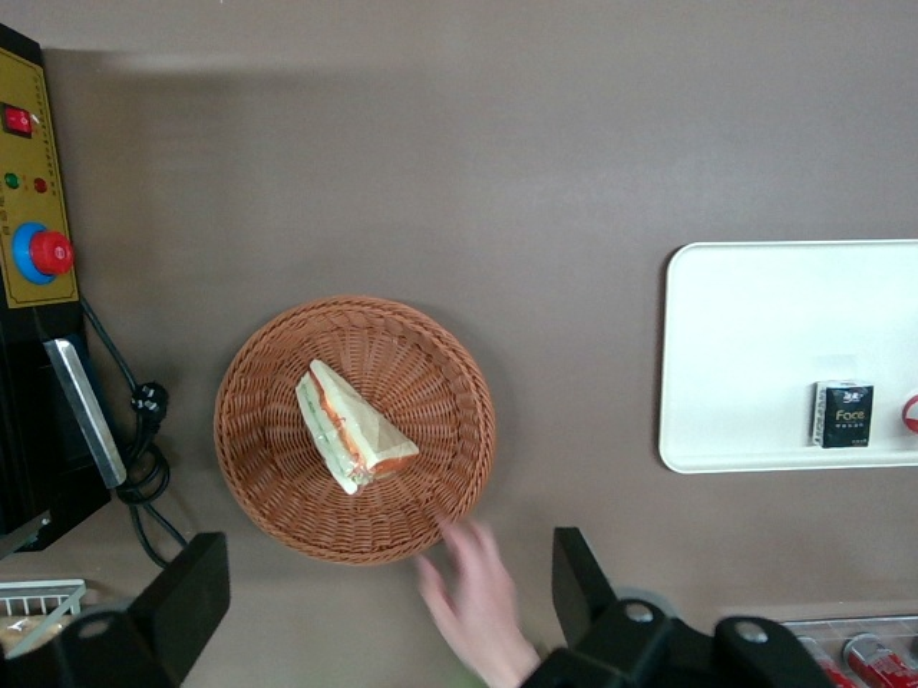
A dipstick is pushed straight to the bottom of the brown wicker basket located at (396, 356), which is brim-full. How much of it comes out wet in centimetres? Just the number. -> 4.7
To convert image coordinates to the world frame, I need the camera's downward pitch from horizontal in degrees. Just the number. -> 81
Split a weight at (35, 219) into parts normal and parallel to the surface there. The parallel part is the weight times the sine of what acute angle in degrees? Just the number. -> 86
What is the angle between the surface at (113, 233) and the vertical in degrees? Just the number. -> 90
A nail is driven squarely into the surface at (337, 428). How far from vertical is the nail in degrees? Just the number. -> 44
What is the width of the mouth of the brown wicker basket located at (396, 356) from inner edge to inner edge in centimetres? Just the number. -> 27.5
